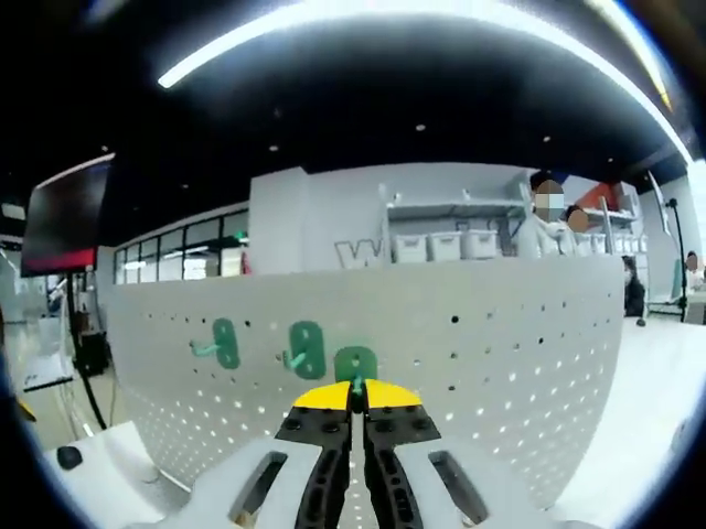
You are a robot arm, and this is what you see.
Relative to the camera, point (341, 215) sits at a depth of 9 feet.
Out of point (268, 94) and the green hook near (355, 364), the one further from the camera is point (268, 94).
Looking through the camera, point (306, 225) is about 9 feet away.
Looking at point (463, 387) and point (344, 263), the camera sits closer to point (463, 387).
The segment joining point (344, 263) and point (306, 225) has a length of 2 feet.
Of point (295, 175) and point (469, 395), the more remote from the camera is point (295, 175).
